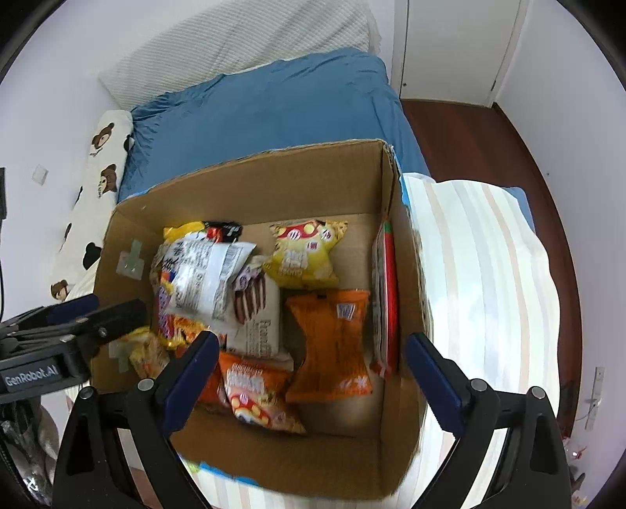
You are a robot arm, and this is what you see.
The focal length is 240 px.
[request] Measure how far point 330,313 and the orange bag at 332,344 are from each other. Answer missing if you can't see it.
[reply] 2.8 cm.
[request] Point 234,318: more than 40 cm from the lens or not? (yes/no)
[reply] No.
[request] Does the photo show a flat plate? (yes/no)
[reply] No.
